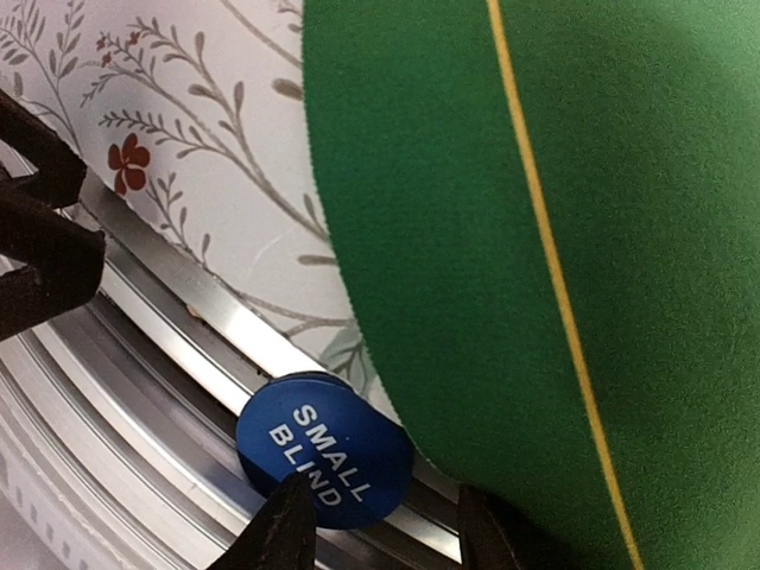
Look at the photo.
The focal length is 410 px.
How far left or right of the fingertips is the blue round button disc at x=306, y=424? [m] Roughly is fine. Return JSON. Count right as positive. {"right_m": -0.02}
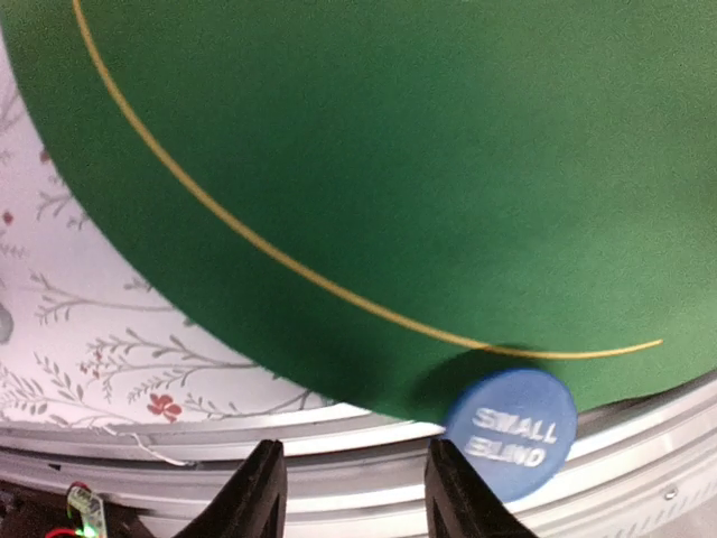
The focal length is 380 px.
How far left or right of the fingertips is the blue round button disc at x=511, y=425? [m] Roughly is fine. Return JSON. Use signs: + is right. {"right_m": 0.05}
